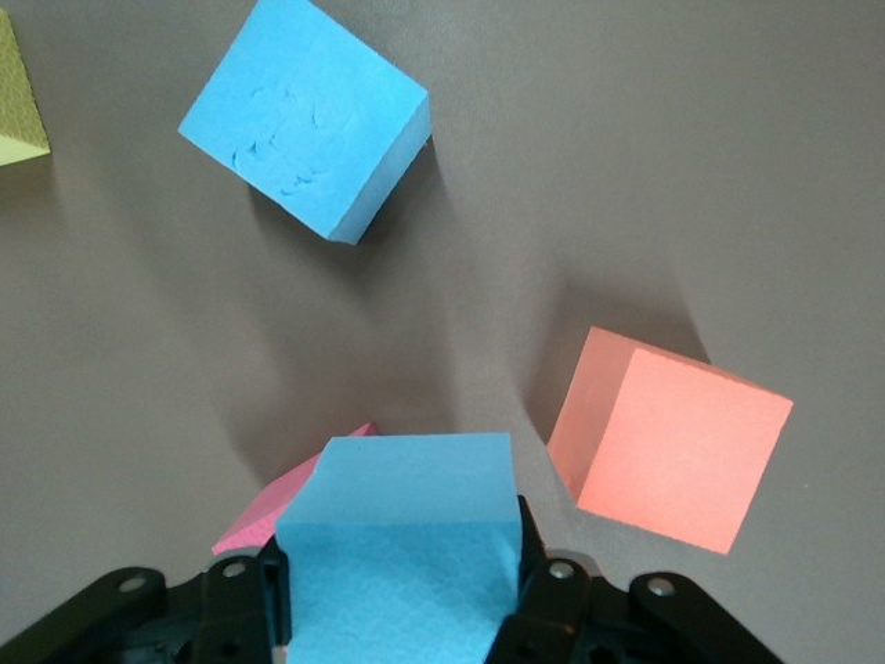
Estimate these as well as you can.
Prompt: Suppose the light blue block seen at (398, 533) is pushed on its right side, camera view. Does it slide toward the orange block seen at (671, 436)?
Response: no

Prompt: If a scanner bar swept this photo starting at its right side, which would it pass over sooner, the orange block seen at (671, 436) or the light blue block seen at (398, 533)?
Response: the orange block

